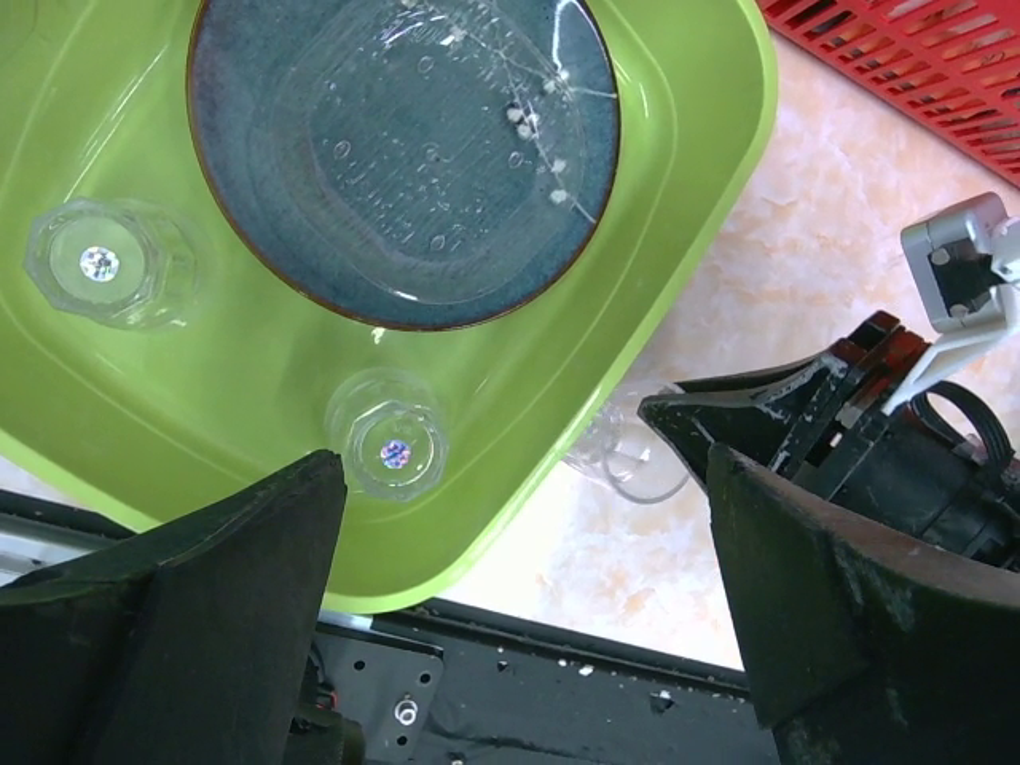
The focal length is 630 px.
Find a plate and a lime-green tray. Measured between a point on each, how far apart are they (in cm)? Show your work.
Plate: at (408, 155), depth: about 31.8 cm
Lime-green tray: at (150, 426), depth: about 30.3 cm
Difference in the image plane: about 18.6 cm
Depth difference = 31.8 - 30.3 = 1.5 cm
Distance = sqrt(difference in the image plane^2 + depth difference^2) = sqrt(18.6^2 + 1.5^2) = 18.7 cm
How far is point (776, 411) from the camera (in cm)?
26.5
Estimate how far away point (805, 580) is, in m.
0.095
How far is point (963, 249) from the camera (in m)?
0.205
